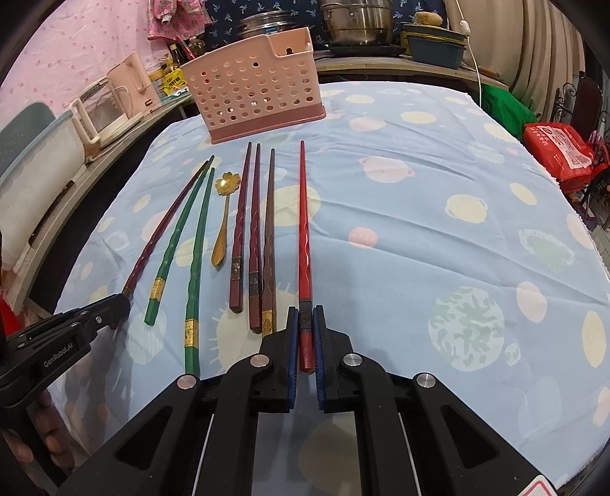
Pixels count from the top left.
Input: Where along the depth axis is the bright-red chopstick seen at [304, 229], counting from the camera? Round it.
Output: About 0.16 meters.
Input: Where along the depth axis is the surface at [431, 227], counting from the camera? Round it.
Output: About 0.15 meters.
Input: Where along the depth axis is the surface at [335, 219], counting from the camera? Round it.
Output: About 0.17 meters.
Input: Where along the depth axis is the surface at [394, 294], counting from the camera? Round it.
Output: About 0.13 meters.
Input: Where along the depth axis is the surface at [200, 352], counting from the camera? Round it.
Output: About 0.13 meters.
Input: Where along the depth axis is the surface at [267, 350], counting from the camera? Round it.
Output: About 0.08 meters.
